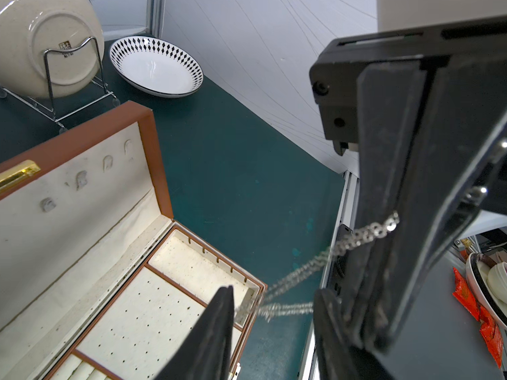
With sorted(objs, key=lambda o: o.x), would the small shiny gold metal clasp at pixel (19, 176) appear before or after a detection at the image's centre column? before
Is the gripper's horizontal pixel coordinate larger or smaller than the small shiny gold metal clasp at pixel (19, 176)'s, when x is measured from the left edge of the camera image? larger
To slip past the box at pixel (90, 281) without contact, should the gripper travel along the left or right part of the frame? right
